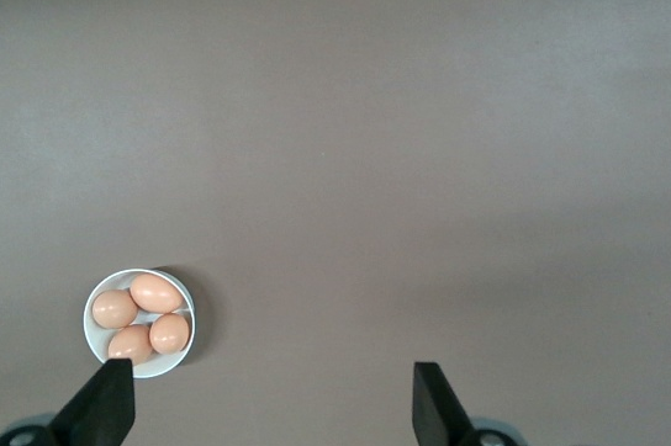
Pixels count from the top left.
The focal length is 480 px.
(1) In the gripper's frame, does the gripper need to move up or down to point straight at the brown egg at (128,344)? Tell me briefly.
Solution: It's down.
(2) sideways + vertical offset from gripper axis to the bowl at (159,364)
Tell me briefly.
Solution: The gripper should go 149 millimetres left and 160 millimetres down.
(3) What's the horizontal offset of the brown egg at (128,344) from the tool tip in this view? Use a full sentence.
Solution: To be in line with the brown egg at (128,344), the fingertips should slide 176 millimetres left.
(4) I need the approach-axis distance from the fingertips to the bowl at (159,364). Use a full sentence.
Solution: The bowl lies ahead of the gripper tips, along the gripper axis, by 339 millimetres.
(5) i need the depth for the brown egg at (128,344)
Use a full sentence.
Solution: The camera sees the brown egg at (128,344) at a depth of 501 millimetres.
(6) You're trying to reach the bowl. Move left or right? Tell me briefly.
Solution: The bowl is positioned to the gripper's left.
